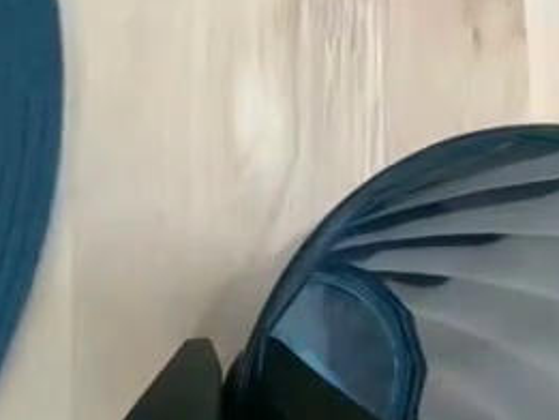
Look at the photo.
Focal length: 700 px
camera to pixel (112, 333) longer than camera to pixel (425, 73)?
No

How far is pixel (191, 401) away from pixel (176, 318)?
0.116m

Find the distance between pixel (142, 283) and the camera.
0.191m

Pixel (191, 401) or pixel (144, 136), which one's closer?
Pixel (191, 401)

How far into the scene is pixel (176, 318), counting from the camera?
0.193m

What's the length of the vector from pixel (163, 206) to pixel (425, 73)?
0.090m

